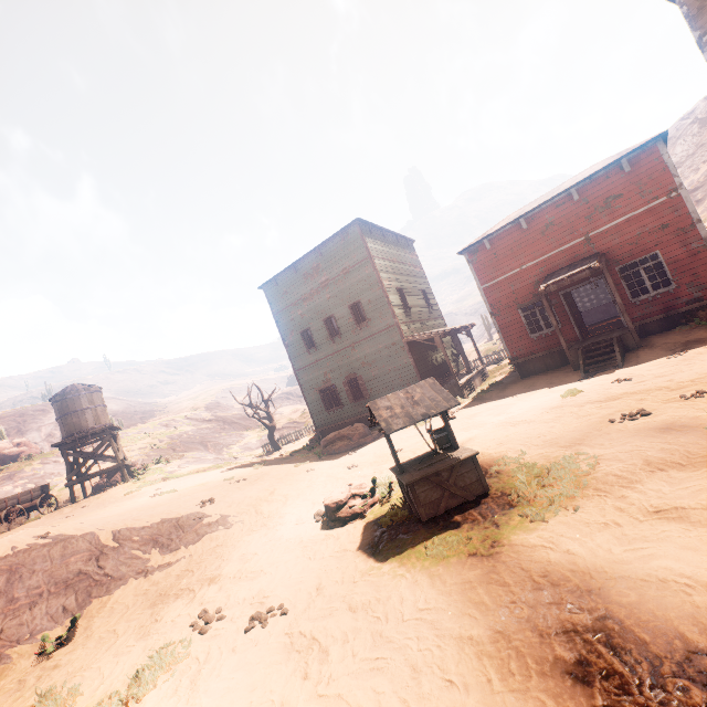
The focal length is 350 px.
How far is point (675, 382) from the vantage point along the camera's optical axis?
842 centimetres

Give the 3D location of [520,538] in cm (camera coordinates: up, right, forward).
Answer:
(-257, 232, 491)

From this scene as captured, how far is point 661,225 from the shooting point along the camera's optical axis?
43.3 ft

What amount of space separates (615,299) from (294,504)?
43.9 feet

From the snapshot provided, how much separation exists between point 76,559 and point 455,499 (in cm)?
1011

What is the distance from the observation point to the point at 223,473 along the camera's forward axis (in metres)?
18.7

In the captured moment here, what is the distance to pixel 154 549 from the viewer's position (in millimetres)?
10008

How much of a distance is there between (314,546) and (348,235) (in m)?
16.3

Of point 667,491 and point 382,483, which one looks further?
point 382,483

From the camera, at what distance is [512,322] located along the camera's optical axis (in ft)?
56.5

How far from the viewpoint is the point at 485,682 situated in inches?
122

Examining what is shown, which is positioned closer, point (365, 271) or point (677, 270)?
point (677, 270)

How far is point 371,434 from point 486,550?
12990 millimetres

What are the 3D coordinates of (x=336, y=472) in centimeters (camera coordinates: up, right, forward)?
(-439, -63, 1306)

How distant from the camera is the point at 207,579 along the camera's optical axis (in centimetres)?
789

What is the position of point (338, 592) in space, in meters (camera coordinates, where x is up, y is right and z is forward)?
(-3.61, -0.23, 5.34)

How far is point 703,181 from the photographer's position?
124ft

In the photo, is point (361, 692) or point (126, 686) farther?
point (126, 686)

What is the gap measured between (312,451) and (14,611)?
46.4ft

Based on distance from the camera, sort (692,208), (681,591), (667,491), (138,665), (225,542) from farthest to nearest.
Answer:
1. (692,208)
2. (225,542)
3. (138,665)
4. (667,491)
5. (681,591)

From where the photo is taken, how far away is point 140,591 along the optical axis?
8656 mm

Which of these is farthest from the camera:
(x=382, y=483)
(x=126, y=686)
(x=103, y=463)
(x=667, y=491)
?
(x=103, y=463)

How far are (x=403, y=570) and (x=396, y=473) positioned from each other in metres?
2.14
